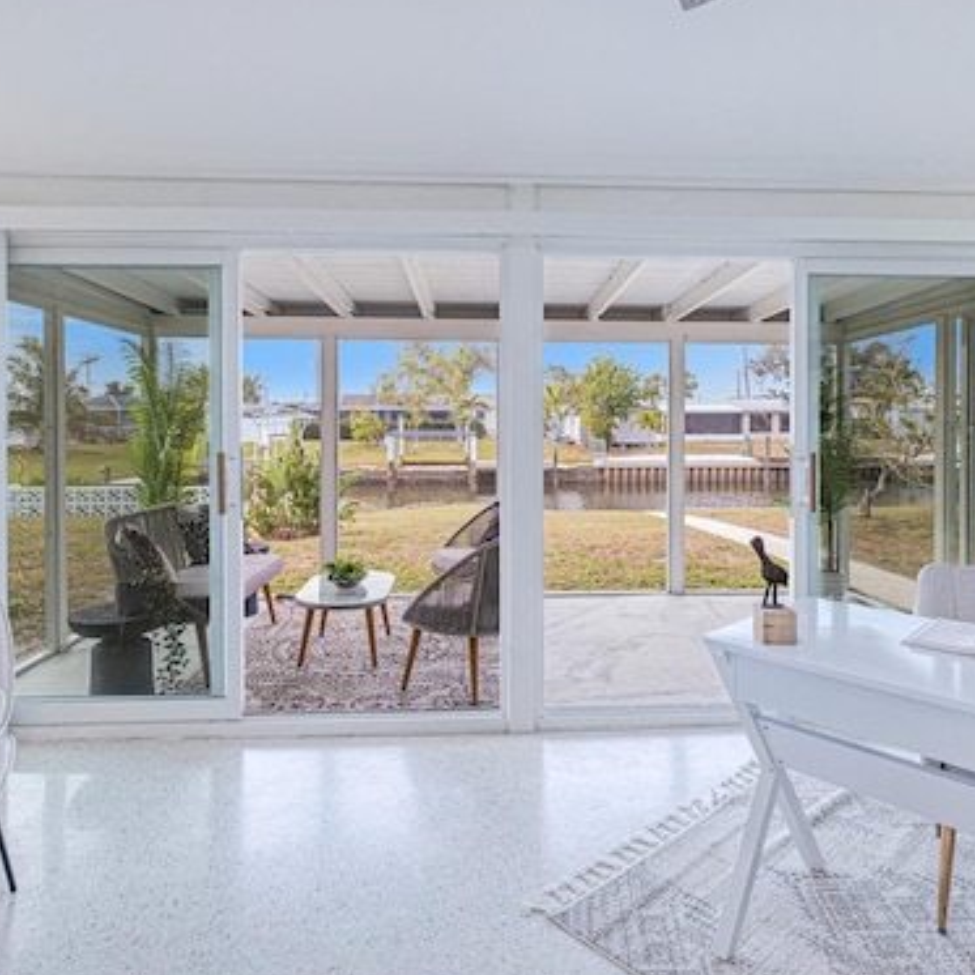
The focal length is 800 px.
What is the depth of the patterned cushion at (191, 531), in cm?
338.7
